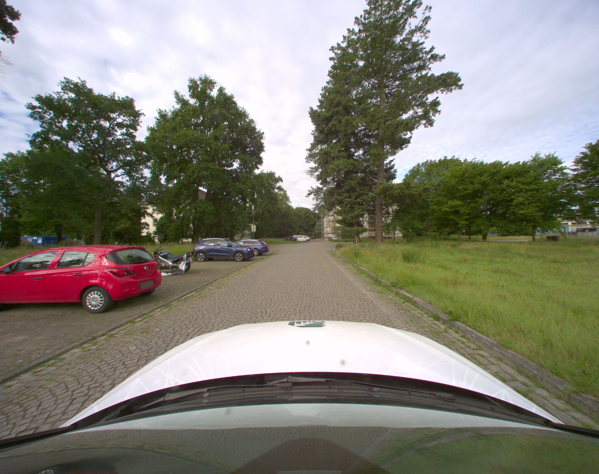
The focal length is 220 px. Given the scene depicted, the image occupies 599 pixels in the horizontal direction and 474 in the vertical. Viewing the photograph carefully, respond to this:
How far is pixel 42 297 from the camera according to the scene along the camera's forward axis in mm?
5037

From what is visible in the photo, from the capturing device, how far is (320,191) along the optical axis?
31.8 meters

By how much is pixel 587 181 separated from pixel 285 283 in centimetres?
2906

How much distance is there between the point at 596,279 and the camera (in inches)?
263

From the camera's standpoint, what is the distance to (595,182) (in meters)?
19.2

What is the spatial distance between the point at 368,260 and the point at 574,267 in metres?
7.58

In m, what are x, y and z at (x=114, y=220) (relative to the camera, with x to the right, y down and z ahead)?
(-25.87, -1.98, 30.58)

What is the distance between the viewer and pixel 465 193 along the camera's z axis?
95.3 feet

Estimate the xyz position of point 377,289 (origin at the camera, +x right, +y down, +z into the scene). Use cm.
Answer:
(230, 164, 694)

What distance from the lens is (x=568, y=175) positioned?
72.1 feet

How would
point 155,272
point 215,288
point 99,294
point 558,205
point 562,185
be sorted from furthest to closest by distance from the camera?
point 558,205
point 562,185
point 215,288
point 155,272
point 99,294

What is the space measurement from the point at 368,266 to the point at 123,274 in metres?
8.49

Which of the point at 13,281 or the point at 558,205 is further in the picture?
the point at 558,205

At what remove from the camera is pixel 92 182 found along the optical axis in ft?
71.0

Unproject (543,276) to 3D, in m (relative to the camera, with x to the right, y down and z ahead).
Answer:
(7.73, 1.31, 7.24)

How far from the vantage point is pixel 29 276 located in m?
4.99

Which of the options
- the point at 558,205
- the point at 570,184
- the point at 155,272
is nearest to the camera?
the point at 155,272

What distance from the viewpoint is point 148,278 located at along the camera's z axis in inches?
231

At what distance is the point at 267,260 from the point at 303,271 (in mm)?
7141

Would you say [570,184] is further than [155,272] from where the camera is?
Yes

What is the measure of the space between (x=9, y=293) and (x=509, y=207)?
38.4 m

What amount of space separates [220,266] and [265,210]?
57.8m

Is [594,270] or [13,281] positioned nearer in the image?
[13,281]
